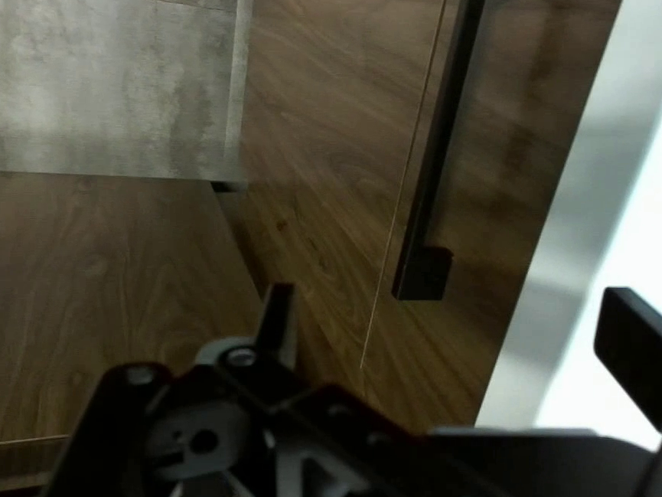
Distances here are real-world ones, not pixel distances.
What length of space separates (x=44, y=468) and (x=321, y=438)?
1.257ft

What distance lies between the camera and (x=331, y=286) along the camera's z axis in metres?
0.55

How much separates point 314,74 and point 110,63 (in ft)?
1.56

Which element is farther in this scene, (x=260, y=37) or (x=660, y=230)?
(x=260, y=37)

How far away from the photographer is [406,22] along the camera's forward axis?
410 mm

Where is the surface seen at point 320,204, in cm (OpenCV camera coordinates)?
(-1.1, -4.6, 58.4)

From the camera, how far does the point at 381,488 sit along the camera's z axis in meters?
0.07

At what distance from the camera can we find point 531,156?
0.29 m

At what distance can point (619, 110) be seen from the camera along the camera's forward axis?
0.747ft

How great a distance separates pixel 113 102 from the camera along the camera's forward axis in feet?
3.10

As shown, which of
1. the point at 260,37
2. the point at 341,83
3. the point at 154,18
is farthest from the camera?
the point at 154,18

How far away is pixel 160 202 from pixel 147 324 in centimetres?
32.4

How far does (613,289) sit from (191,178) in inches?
38.19

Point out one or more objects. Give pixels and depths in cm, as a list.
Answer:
- handle [440,136]: 31.0 cm

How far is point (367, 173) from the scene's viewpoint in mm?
473

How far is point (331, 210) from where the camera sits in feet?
1.82

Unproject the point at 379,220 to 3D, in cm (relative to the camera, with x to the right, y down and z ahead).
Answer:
(3.9, -2.3, 45.5)

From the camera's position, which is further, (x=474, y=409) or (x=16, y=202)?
(x=16, y=202)
